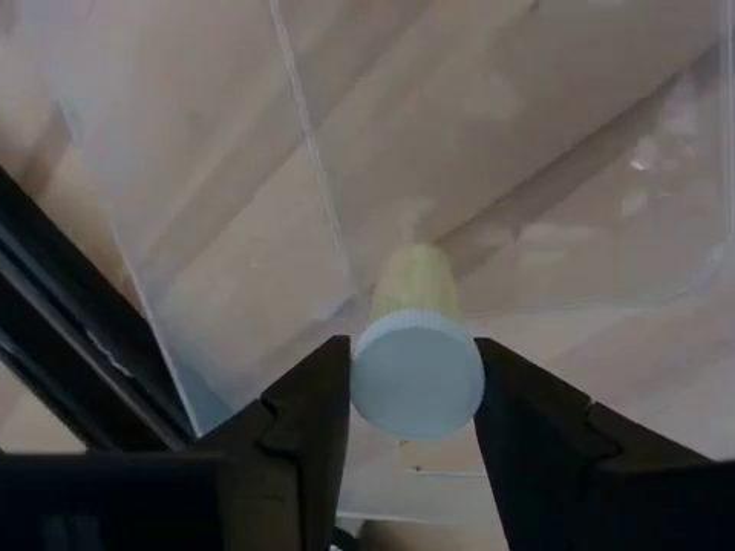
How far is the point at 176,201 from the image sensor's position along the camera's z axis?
0.657 feet

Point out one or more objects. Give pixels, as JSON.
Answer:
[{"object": "clear bin", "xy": [536, 170]}, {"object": "pale yellow bottle", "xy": [414, 283]}]

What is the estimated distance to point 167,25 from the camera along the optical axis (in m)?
0.174

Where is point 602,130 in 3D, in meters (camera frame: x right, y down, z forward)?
(0.067, -0.041, 0.139)

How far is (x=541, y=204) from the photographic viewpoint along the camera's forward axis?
152 millimetres

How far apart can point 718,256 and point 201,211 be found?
17.8 cm

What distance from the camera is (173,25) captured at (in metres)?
0.173

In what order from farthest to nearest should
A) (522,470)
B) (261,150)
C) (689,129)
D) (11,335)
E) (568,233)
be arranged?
(11,335), (261,150), (568,233), (689,129), (522,470)

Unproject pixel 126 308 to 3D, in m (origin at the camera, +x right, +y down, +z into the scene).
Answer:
(-0.113, 0.015, 0.232)

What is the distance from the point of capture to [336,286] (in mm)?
189

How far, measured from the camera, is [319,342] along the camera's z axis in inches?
7.99

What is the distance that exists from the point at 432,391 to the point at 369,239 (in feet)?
0.297

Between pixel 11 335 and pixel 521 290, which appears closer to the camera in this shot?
pixel 521 290

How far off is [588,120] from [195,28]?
13.2 centimetres

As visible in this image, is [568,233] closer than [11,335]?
Yes

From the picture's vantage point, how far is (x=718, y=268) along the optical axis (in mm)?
143

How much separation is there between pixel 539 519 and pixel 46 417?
30.6cm

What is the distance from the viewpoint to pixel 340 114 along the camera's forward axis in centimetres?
16.4
